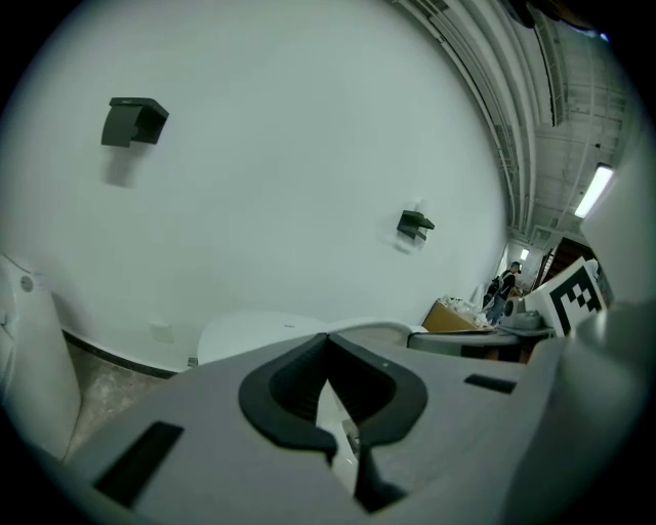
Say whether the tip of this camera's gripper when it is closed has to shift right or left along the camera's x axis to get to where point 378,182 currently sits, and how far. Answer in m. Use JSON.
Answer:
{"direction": "right", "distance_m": 0.205}

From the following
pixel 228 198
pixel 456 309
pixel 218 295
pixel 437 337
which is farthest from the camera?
pixel 456 309

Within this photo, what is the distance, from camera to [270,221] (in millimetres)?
468

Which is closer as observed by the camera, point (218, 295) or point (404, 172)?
point (218, 295)

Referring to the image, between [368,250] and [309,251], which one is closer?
[309,251]

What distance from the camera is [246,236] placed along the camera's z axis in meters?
0.451

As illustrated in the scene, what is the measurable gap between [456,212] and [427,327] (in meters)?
0.990

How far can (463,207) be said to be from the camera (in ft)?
3.112

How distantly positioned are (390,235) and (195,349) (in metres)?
1.008

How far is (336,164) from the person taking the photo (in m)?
0.489

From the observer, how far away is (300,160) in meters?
0.439

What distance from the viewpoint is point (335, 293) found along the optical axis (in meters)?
0.676

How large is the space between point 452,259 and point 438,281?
237 millimetres

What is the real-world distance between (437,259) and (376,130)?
35.97 inches

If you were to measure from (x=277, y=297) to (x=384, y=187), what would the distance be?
63.0 centimetres

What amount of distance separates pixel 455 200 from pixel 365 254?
0.857 metres

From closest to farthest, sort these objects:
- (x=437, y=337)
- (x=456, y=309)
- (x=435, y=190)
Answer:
(x=437, y=337), (x=435, y=190), (x=456, y=309)

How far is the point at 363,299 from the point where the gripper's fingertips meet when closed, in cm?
69.8

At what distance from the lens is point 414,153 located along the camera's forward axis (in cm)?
60.4

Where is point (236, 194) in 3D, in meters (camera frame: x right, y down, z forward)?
(-0.267, -0.192, 0.399)

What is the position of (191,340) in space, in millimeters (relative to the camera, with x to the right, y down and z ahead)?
(-550, 332, 463)

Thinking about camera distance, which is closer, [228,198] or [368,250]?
[228,198]

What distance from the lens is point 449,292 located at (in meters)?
1.292

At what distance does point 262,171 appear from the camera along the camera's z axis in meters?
0.408

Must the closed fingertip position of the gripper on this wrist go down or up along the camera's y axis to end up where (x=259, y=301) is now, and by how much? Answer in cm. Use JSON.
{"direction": "down", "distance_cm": 10.7}

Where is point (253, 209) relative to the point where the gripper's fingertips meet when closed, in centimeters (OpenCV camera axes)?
(-23.1, -20.5, 32.5)

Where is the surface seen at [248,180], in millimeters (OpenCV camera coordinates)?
(-231, -232, 401)
